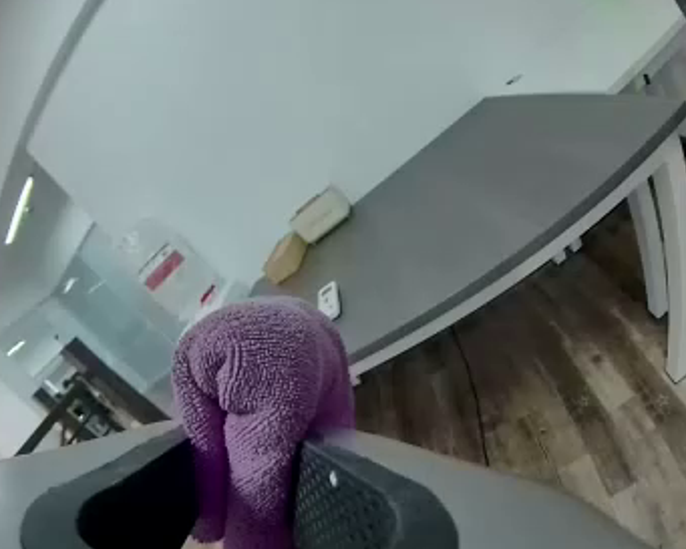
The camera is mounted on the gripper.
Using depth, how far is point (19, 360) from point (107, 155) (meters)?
4.17
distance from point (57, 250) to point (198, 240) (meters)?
3.54
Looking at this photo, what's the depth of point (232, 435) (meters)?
0.08
